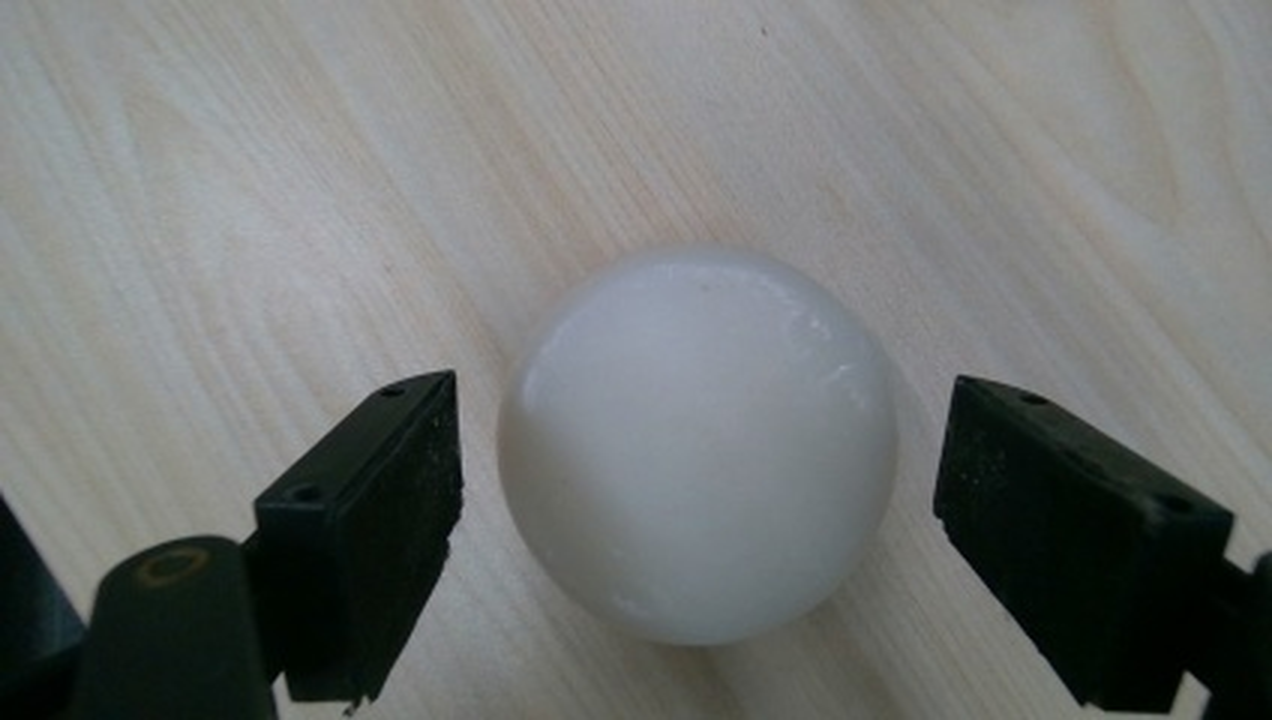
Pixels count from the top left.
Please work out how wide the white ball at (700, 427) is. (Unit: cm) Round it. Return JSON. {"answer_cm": 6}
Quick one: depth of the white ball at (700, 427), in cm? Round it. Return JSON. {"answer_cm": 10}
